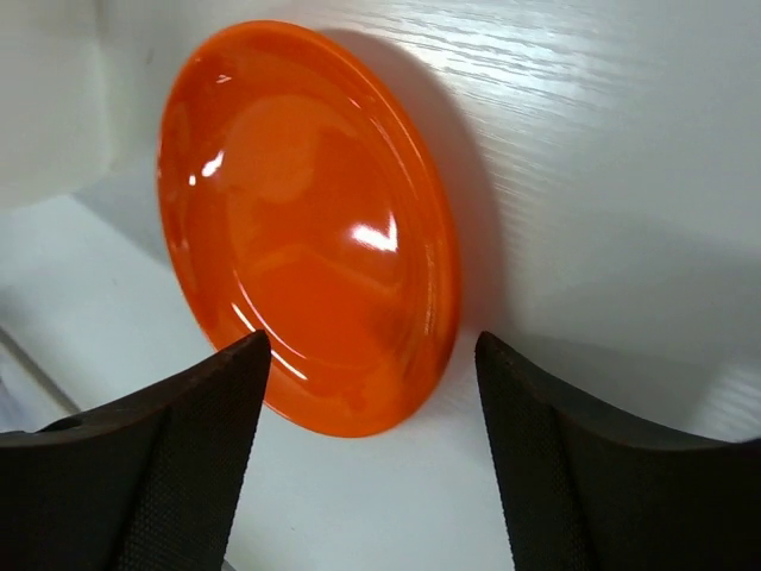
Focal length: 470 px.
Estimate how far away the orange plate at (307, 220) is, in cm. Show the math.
Physical span ≈ 14.2 cm
Edge pixels: (229, 28), (388, 427)
Span in the image = sqrt((388 - 229)^2 + (427 - 28)^2) = 430 px
Depth = focal length * physical span / span in the image = 470 * 14.2 / 430 = 15.5 cm
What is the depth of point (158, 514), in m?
0.079
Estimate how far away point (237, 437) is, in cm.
11.8
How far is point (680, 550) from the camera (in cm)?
4.9
